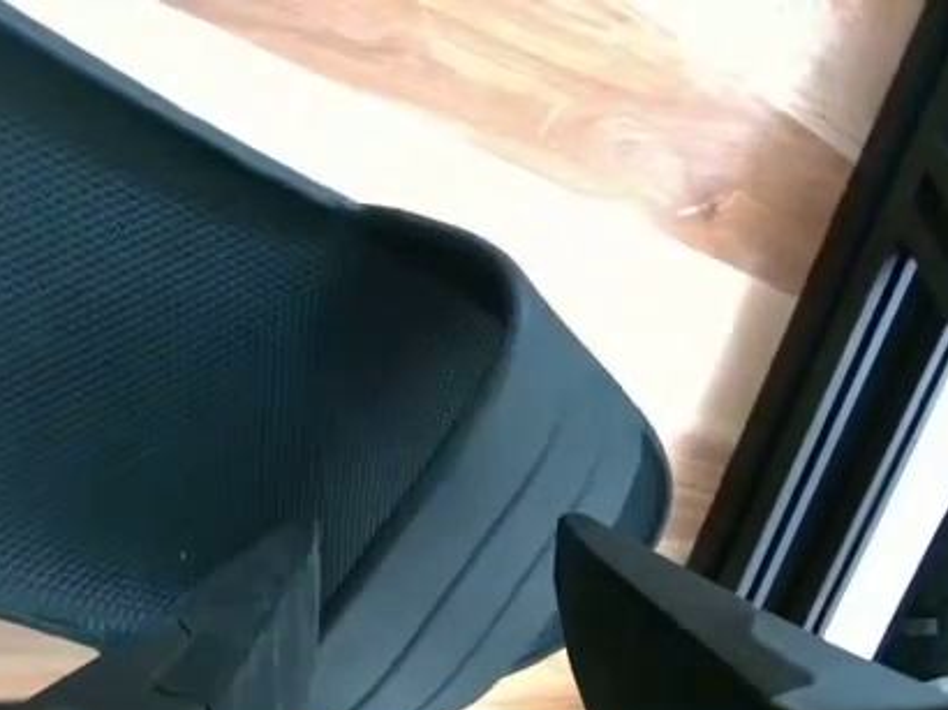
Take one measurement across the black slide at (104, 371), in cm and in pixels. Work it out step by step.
True span ≈ 9.2 cm
Edges: (17, 622), (193, 120)
Span in pixels = √((193 − 17)² + (622 − 120)²) = 532 px
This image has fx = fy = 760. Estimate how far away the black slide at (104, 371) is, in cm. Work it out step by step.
Depth = focal length × true span / span in pixels = 760 × 9.2 / 532 = 13.1 cm
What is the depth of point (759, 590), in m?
0.260
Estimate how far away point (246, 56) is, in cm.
13.4
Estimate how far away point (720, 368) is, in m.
0.235
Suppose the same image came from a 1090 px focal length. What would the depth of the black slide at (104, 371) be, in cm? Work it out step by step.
Depth = focal length × true span / span in pixels = 1090 × 9.2 / 532 = 18.8 cm
